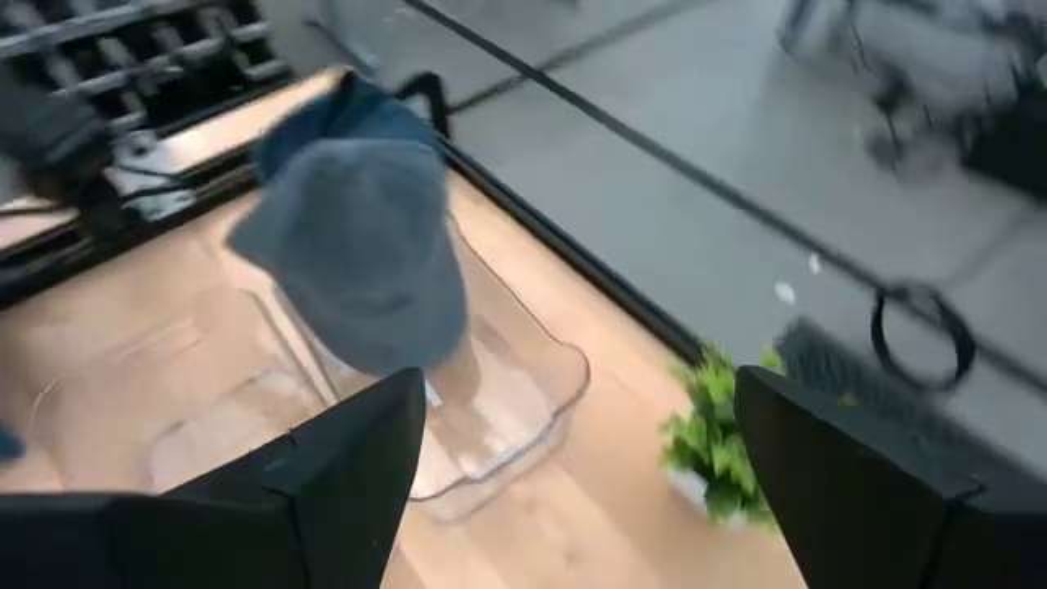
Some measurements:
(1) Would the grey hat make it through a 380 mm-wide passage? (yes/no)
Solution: Yes
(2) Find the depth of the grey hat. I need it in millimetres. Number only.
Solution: 374
